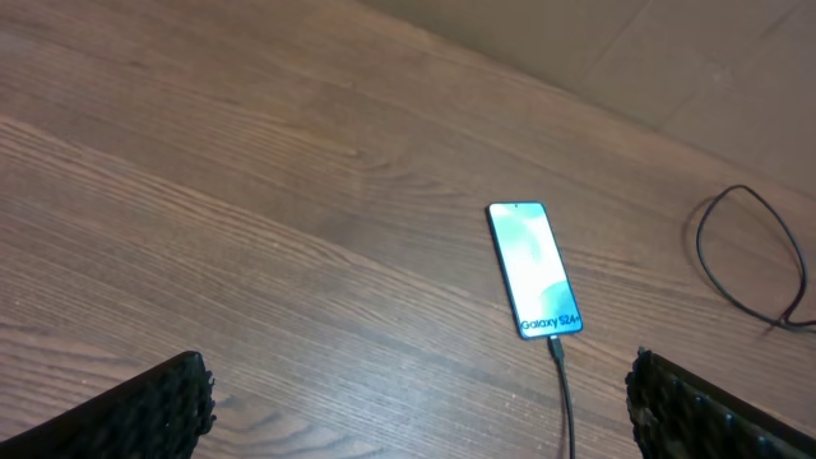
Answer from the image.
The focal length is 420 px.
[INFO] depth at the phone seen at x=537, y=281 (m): 0.452
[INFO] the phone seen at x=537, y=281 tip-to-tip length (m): 0.153
